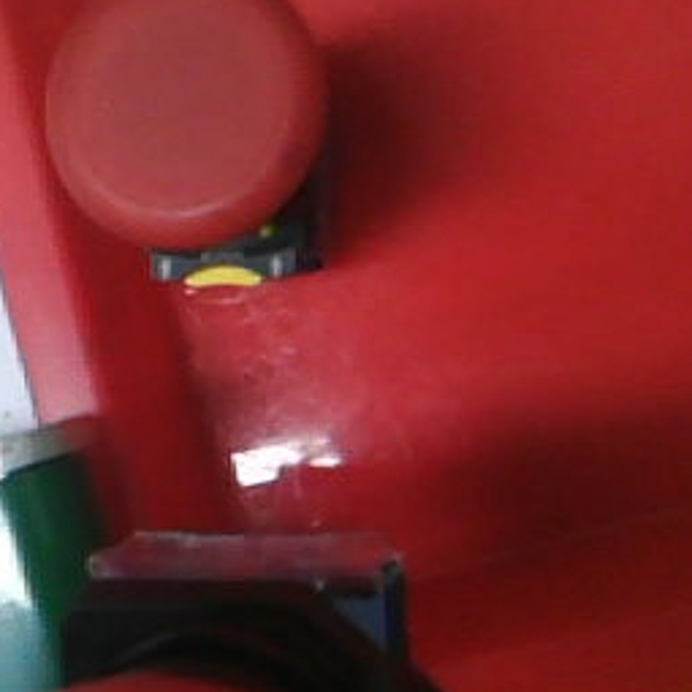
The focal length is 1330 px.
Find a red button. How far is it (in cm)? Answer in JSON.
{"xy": [191, 74], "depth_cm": 17.8}
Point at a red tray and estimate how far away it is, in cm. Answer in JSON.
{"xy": [655, 346], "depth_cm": 23.7}
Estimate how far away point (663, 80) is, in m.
0.237
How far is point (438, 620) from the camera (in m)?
0.228
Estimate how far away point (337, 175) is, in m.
0.247
